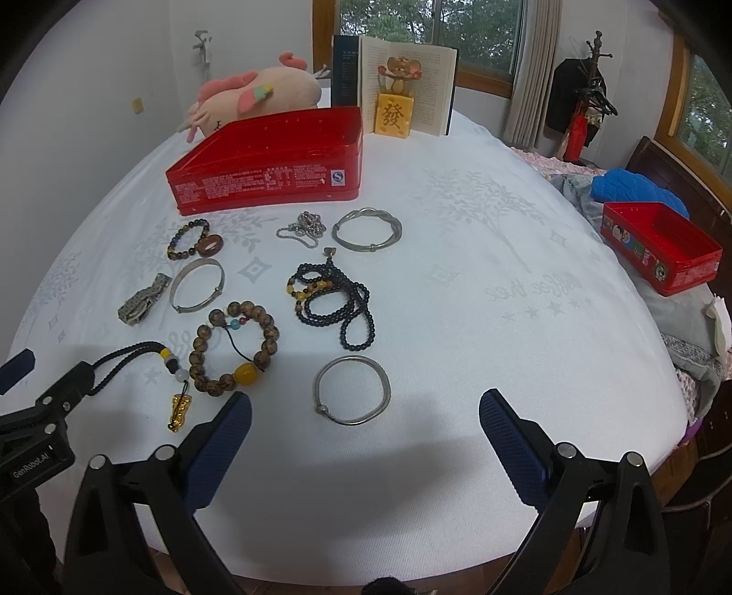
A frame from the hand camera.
From where this photo was taken, how far away is the surface at (411, 246)?
(1) 3.7 in (2) 10.0 in (3) 6.1 in
(2) 10.0 in
From where the camera stands, is the surface at (372, 511) or the surface at (515, 276) closer?
(1) the surface at (372, 511) (2) the surface at (515, 276)
(1) the surface at (372, 511)
How far is the surface at (440, 480) from where the picture was taken?
(1) 13.2 in (2) 5.3 in (3) 20.7 in (4) 8.4 in
(2) 5.3 in
If I'm looking through this camera, how far away is the surface at (505, 509)?
(1) 2.5 in (2) 8.8 in (3) 4.7 in
(3) 4.7 in
